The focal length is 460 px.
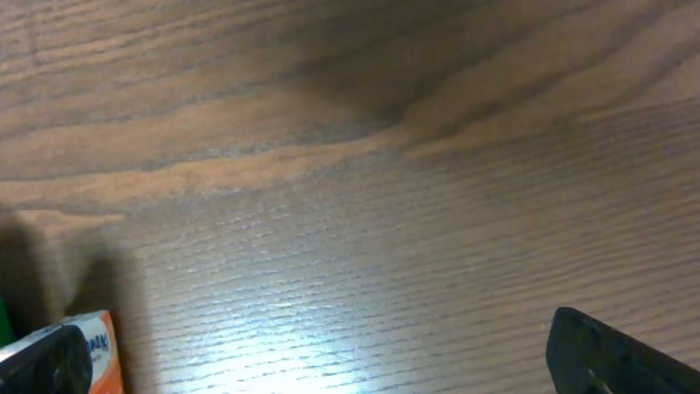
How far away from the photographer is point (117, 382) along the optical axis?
208 millimetres

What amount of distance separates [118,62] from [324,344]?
0.17m

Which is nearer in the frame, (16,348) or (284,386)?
(16,348)

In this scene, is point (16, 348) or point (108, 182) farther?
point (108, 182)

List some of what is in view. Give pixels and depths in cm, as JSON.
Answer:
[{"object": "carton", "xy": [103, 390], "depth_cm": 19.1}]

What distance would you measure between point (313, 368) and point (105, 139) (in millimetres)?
149

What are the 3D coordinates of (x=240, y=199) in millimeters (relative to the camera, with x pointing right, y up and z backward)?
(-52, -1, -213)

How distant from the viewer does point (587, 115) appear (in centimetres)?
21.2

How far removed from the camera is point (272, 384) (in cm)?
21.6

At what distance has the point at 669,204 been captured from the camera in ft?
0.70

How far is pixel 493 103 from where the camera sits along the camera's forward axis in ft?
0.69

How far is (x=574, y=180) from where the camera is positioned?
213 mm

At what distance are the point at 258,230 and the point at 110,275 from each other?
7.8 centimetres

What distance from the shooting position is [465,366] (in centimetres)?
21.5

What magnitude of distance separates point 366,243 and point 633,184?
0.12 meters

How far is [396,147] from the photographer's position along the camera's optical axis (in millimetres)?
212

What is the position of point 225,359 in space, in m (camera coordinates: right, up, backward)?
(-0.060, -0.078, -0.215)
